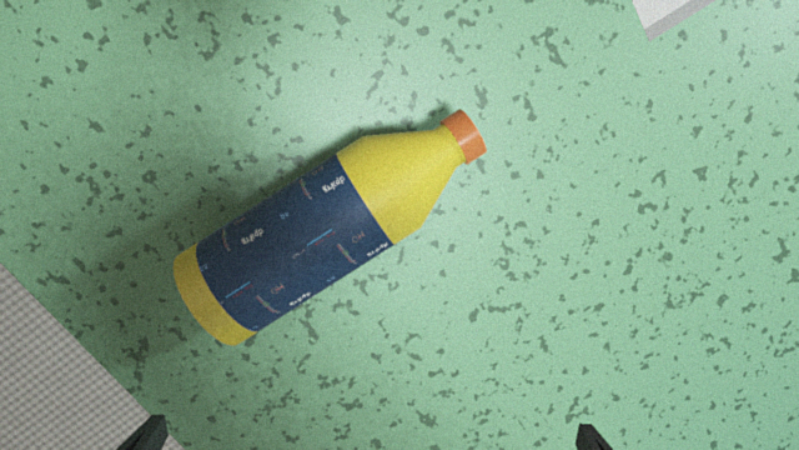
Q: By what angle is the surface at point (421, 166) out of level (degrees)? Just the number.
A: 28
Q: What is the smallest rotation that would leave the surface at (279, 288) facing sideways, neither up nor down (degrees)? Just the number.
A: 72
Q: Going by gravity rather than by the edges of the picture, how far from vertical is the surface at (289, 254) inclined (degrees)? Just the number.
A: 84
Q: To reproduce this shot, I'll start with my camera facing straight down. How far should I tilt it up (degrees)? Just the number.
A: 15
